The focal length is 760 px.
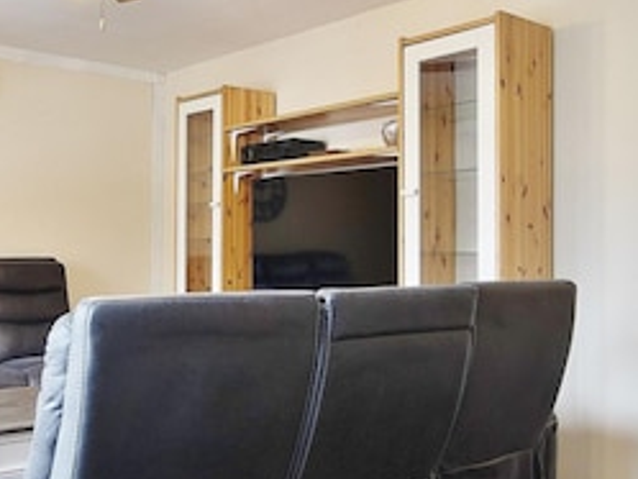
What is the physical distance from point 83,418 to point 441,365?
1062 mm

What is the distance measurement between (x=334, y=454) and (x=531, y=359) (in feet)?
2.77

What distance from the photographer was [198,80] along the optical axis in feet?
17.9

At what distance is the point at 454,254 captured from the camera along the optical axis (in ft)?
11.9

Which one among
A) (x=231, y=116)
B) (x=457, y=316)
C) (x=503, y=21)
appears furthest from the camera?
(x=231, y=116)

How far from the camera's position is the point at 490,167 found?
334 centimetres

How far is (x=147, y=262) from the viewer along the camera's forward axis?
570cm

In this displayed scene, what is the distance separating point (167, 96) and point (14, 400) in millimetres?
3310

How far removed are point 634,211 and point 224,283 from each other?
7.82 ft

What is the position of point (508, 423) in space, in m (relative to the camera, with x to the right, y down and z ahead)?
(0.58, 0.59, 2.54)

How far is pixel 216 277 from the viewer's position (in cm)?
485

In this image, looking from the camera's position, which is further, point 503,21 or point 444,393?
point 503,21

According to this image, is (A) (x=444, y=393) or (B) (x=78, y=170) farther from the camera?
(B) (x=78, y=170)

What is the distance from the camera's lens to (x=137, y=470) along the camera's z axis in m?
1.48

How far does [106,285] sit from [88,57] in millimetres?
1643

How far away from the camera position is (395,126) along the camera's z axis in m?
4.03

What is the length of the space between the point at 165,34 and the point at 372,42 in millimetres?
1294

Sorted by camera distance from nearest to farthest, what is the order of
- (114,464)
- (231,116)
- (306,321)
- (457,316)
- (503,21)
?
(114,464)
(306,321)
(457,316)
(503,21)
(231,116)

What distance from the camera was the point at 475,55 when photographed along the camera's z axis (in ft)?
11.3

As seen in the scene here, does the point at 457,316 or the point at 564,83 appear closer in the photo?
the point at 457,316

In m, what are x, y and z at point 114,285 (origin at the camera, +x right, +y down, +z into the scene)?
(-1.53, 0.34, 5.46)

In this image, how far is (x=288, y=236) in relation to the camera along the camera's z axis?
4398 mm

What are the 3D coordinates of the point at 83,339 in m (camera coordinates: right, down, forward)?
(-0.45, 0.19, 1.38)
